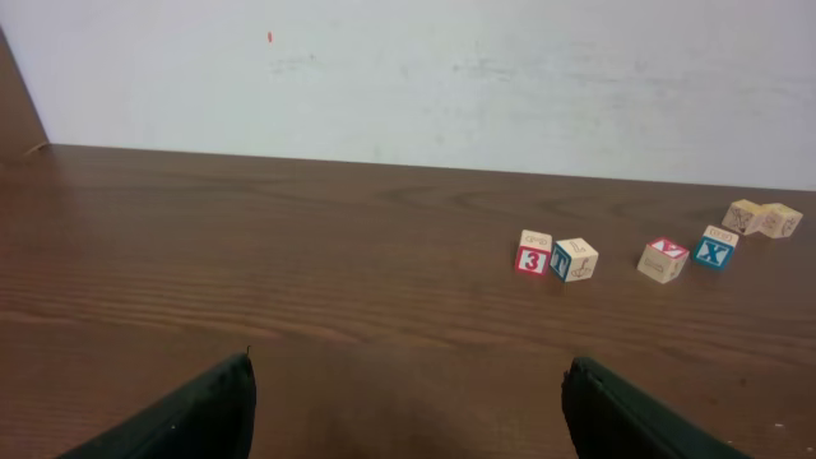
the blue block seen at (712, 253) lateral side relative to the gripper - right
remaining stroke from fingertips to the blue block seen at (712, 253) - 29.6 cm
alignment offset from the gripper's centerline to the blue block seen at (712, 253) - right: 30.8 cm, down: 13.3 cm
